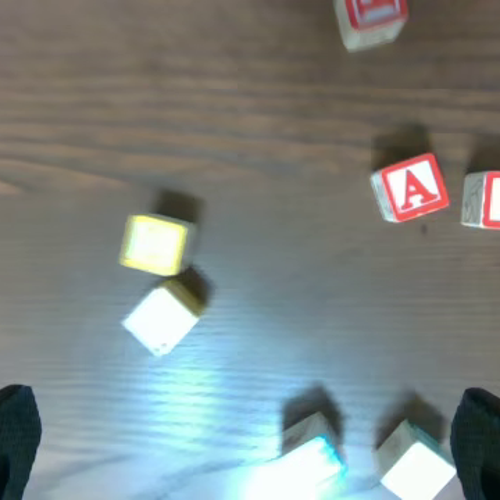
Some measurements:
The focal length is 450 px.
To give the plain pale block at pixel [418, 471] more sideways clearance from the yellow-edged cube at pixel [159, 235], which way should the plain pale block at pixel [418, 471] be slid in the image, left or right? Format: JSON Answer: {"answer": "right"}
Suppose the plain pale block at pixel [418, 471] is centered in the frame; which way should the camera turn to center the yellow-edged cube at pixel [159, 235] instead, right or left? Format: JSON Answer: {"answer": "left"}
